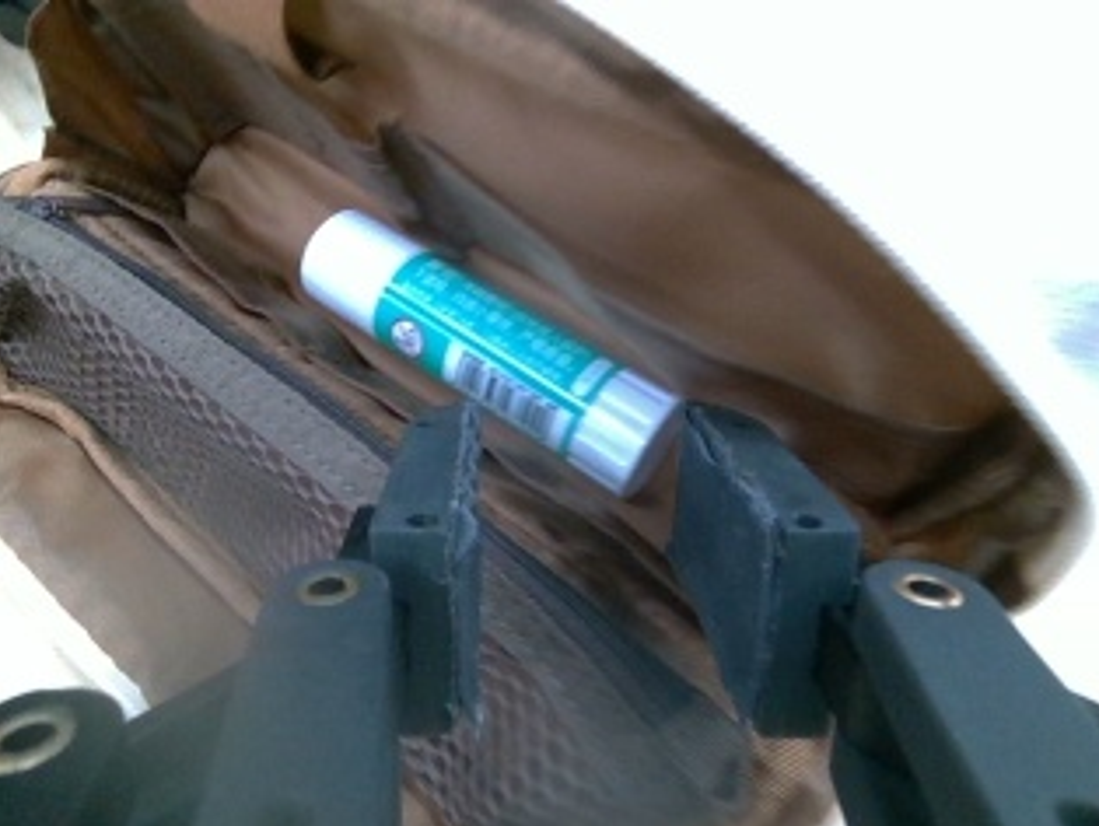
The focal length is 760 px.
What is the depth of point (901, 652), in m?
0.061
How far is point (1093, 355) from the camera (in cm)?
7.6
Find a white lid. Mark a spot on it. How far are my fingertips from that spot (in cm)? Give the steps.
Where the fingertips would meet: at (573, 463), depth ~ 11.2 cm
White lid: at (624, 432), depth ~ 11.0 cm
Forward = object depth - fingertip depth = 11.0 - 11.2 = -0.2 cm
Right of the fingertips ~ 0.7 cm
Down from the fingertips ~ -0.5 cm
Distance = sqrt(forward**2 + right**2 + down**2) = sqrt((-0.2)**2 + 0.7**2 + (-0.5)**2) = 0.9 cm
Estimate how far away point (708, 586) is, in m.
0.089
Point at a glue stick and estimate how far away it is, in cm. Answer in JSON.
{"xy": [481, 341], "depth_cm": 13.7}
